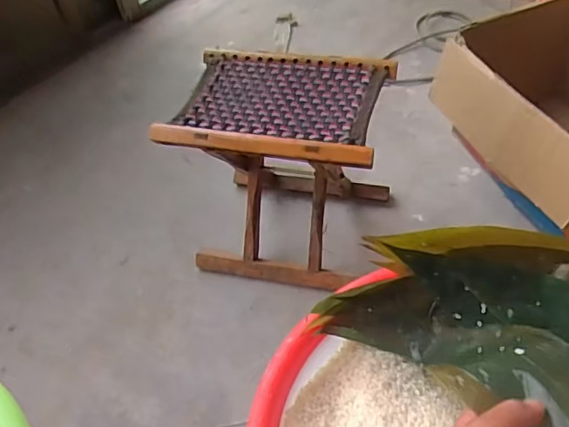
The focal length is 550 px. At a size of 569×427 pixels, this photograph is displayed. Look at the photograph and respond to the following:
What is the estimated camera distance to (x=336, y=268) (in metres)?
1.03

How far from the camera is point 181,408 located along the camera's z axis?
0.86 metres

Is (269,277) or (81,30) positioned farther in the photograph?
(81,30)

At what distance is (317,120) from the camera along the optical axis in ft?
2.71

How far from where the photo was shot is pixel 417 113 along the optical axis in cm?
134.6

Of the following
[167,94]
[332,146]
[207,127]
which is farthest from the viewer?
[167,94]

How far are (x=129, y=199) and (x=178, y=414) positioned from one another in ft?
2.15

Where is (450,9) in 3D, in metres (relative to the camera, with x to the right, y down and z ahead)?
(0.528, -0.652, 1.722)

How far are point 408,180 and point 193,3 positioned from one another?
1255mm

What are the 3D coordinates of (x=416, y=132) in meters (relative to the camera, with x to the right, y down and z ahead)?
(0.318, -0.196, 1.301)

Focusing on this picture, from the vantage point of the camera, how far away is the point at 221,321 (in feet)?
3.20

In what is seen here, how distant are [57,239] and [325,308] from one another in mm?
897

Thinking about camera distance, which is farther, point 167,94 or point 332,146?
point 167,94

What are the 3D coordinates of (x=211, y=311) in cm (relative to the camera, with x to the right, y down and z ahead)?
(-13.2, 17.7, 99.2)

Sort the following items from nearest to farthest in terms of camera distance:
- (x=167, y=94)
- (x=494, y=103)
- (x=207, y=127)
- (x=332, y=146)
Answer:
(x=332, y=146) → (x=207, y=127) → (x=494, y=103) → (x=167, y=94)

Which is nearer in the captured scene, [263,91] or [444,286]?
[444,286]

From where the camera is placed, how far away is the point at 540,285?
514mm

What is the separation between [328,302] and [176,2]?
6.033 feet

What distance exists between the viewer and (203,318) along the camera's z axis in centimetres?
98.5

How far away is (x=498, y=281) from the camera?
53.0cm

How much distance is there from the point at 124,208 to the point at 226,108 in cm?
58.5

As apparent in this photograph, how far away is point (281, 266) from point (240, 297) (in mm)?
95

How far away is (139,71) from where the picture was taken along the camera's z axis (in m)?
1.60
